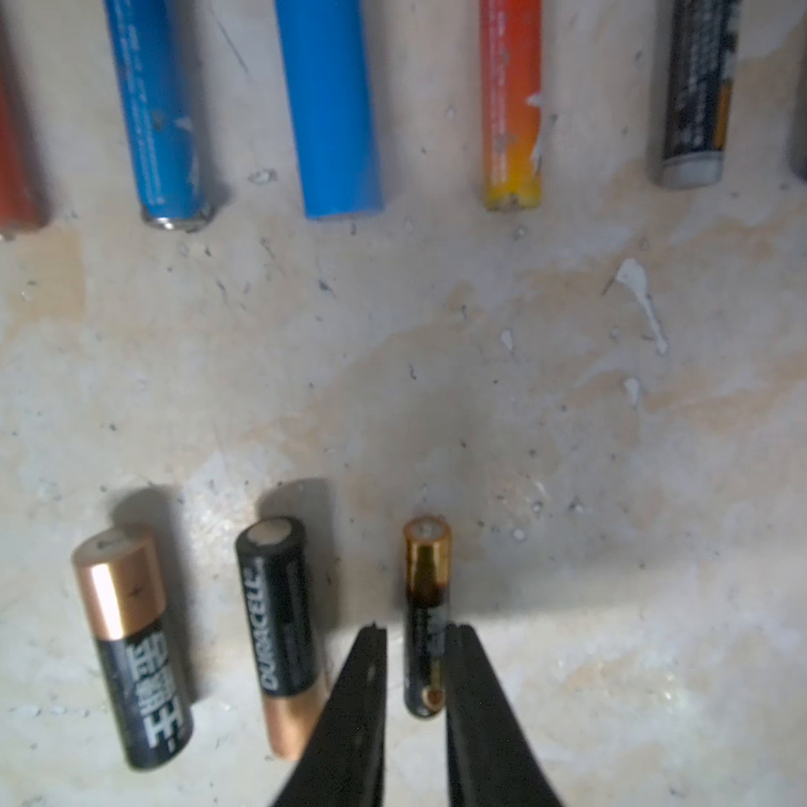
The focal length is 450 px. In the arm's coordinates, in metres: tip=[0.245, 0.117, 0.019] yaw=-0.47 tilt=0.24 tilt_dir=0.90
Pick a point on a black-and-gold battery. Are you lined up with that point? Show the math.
Black-and-gold battery: at (116, 559)
Where the gripper would land: (397, 646)
Error right in the picture ≈ -0.054 m
Error up in the picture ≈ 0.023 m
Picture right, in the arm's axes = (cos(yaw), sin(yaw)) = (cos(-0.47), sin(-0.47)) = (0.892, -0.453)
Picture up, in the arm's axes = (-sin(yaw), cos(yaw)) = (0.453, 0.892)
Move = error right × picture right + error up × picture up = -0.054 × (0.892, -0.453) + 0.023 × (0.453, 0.892) = (-0.038, 0.045) m
Target = tip + move = (0.245, 0.117) + (-0.038, 0.045) = (0.207, 0.162) m
Length of the move = √((-0.038)² + 0.045²) = 0.059 m
Lined up (within 0.02 m)? 0.059 ≥ 0.02, so no
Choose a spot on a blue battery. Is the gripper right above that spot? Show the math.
Blue battery: at (323, 37)
Where the gripper would land: (397, 646)
Error right in the picture ≈ -0.012 m
Error up in the picture ≈ 0.104 m
Picture right, in the arm's axes = (cos(yaw), sin(yaw)) = (cos(-0.47), sin(-0.47)) = (0.892, -0.453)
Picture up, in the arm's axes = (-sin(yaw), cos(yaw)) = (0.453, 0.892)
Move = error right × picture right + error up × picture up = -0.012 × (0.892, -0.453) + 0.104 × (0.453, 0.892) = (0.036, 0.098) m
Target = tip + move = (0.245, 0.117) + (0.036, 0.098) = (0.281, 0.215) m
Length of the move = √(0.036² + 0.098²) = 0.104 m
Lined up (within 0.02 m)? 0.104 ≥ 0.02, so no
